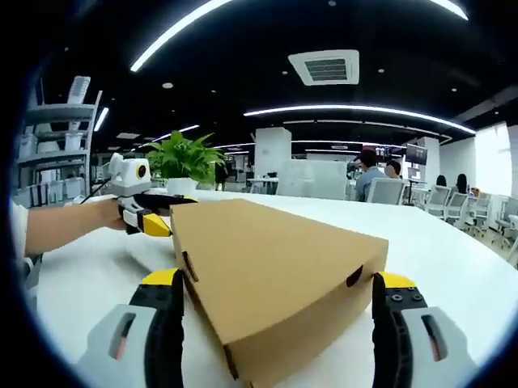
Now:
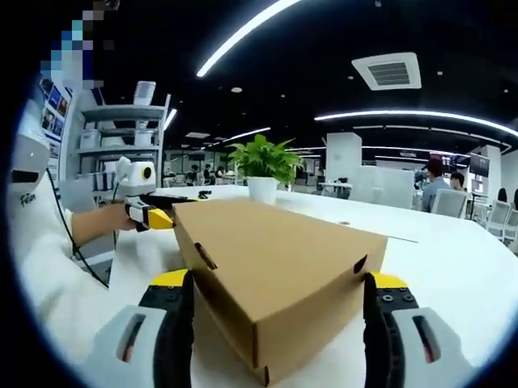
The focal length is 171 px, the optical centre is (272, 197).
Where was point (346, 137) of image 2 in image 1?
[276, 132]
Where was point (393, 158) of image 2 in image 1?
[324, 151]
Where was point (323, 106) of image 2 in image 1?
[254, 101]
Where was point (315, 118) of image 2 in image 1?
[244, 114]
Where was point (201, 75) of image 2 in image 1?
[134, 70]
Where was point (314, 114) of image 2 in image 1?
[244, 110]
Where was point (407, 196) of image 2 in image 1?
[340, 186]
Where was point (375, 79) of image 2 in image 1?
[310, 74]
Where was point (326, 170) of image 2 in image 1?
[255, 165]
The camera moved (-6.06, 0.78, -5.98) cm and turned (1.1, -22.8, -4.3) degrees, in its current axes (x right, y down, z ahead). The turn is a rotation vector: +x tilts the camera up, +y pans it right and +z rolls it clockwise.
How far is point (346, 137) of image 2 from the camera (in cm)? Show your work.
Same point in image 1: (276, 132)
Lens distortion: too large to triangulate
Depth by eye ≈ 459.5 cm
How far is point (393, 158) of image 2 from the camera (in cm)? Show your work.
Same point in image 1: (324, 151)
Lens distortion: too large to triangulate
Depth by eye ≈ 474.2 cm
